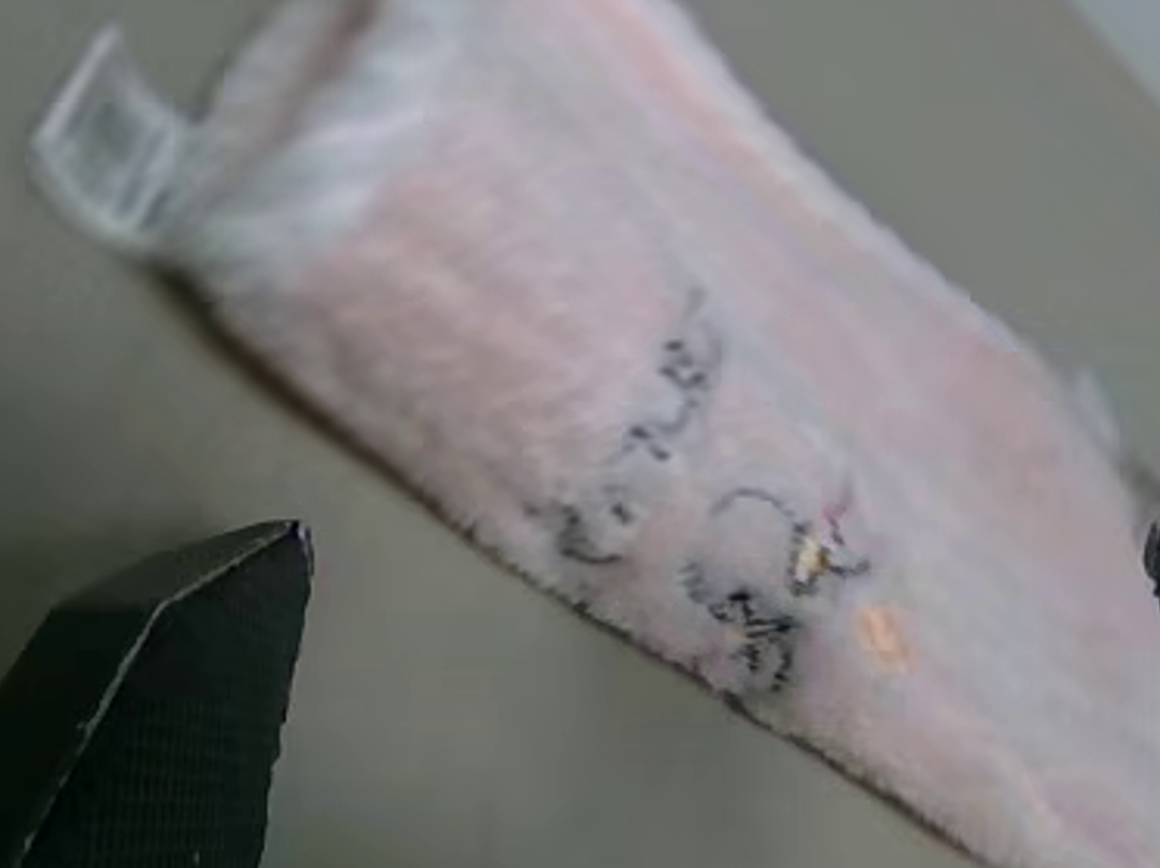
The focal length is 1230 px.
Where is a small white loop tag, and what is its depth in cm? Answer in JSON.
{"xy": [110, 135], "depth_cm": 11.9}
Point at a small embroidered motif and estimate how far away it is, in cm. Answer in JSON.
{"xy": [716, 549], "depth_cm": 14.6}
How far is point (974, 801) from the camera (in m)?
0.178
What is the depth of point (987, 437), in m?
0.226
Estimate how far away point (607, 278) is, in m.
0.136
